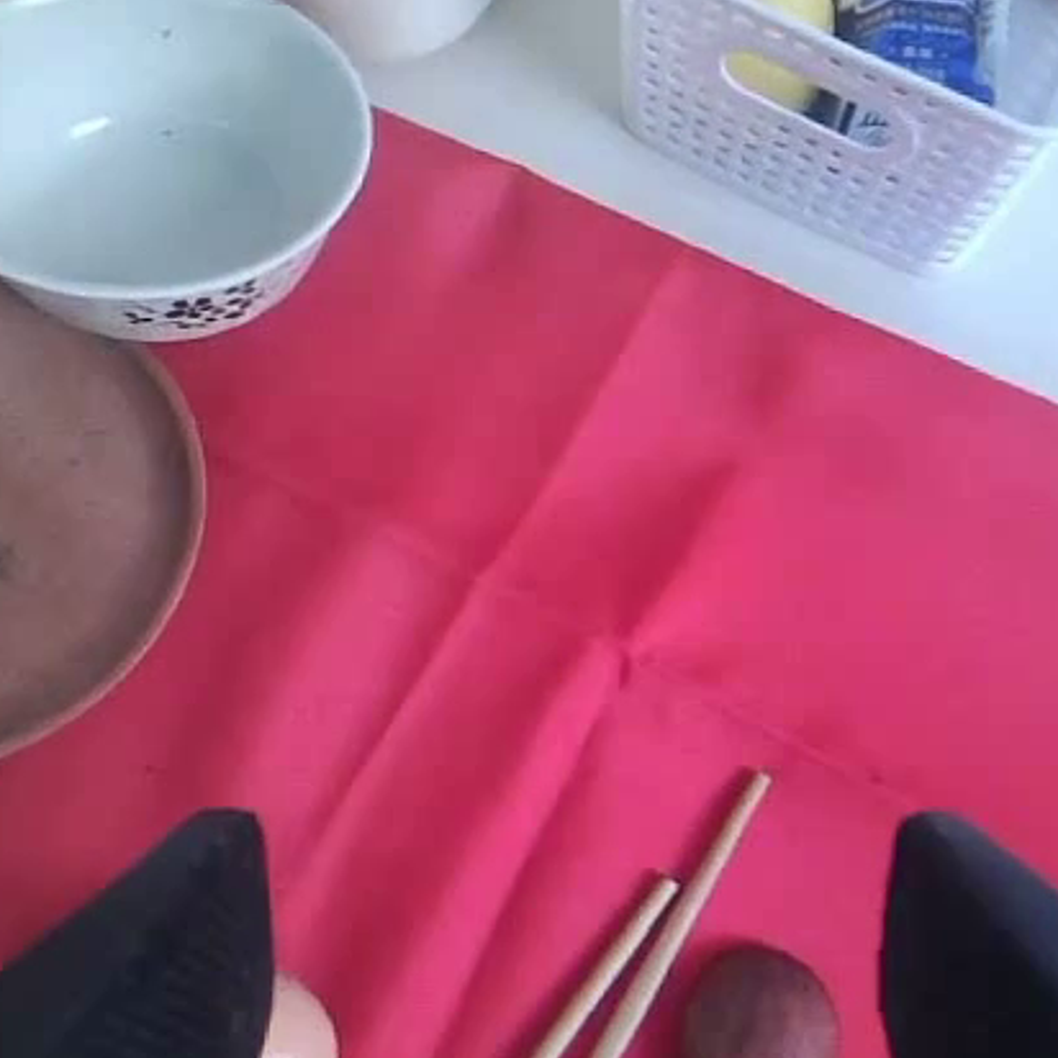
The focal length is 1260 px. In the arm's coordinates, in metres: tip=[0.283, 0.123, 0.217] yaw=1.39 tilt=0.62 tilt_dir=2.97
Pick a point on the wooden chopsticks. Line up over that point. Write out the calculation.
Wooden chopsticks: at (638, 992)
Going straight down, the gripper lands at: (563, 892)
Error right in the image ≈ 0.021 m
Error up in the image ≈ -0.025 m
Image right, in the arm's axes = (cos(yaw), sin(yaw)) = (cos(1.39), sin(1.39)) = (0.180, 0.984)
Image up, in the arm's axes = (-sin(yaw), cos(yaw)) = (-0.984, 0.180)
Move = error right × image right + error up × image up = 0.021 × (0.180, 0.984) + (-0.025) × (-0.984, 0.180) = (0.028, 0.016) m
Target = tip + move = (0.283, 0.123) + (0.028, 0.016) = (0.311, 0.139) m
Distance to move = √(0.028² + 0.016²) = 0.032 m
Lined up already (within 0.02 m)? 0.032 ≥ 0.02, so no
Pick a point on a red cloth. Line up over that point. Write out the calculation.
Red cloth: at (912, 627)
Going straight down, the gripper lands at: (563, 892)
Error right in the image ≈ 0.102 m
Error up in the image ≈ 0.077 m
Image right, in the arm's axes = (cos(yaw), sin(yaw)) = (cos(1.39), sin(1.39)) = (0.180, 0.984)
Image up, in the arm's axes = (-sin(yaw), cos(yaw)) = (-0.984, 0.180)
Move = error right × image right + error up × image up = 0.102 × (0.180, 0.984) + 0.077 × (-0.984, 0.180) = (-0.057, 0.114) m
Target = tip + move = (0.283, 0.123) + (-0.057, 0.114) = (0.226, 0.237) m
Distance to move = √((-0.057)² + 0.114²) = 0.127 m
Lined up already (within 0.02 m)? 0.127 ≥ 0.02, so no
